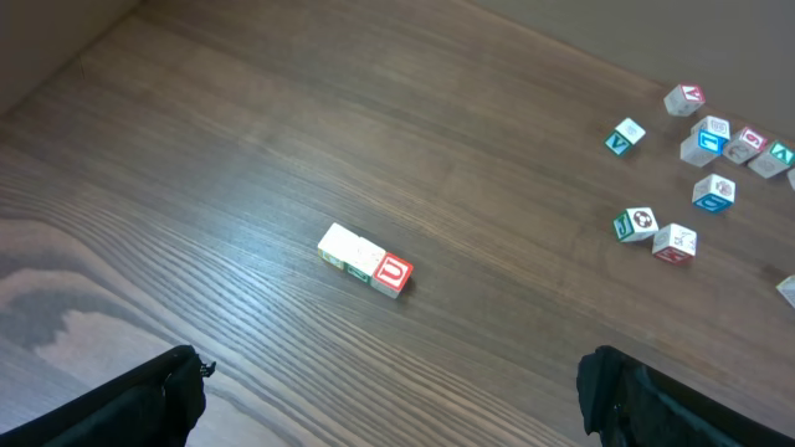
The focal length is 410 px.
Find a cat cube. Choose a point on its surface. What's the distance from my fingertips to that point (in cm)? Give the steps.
Where the fingertips would meet: at (394, 367), depth ~ 9.5 cm
Cat cube: at (716, 188), depth ~ 47.5 cm
Ahead = object depth - fingertip depth = 47.5 - 9.5 = 38.0 cm
Right of the fingertips ~ 37.9 cm
Down from the fingertips ~ -7.7 cm
Total distance = sqrt(ahead**2 + right**2 + down**2) = sqrt(38.0**2 + 37.9**2 + (-7.7)**2) = 54.2 cm
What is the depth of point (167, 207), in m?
0.42
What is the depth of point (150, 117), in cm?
45.8
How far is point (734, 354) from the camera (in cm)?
42.5
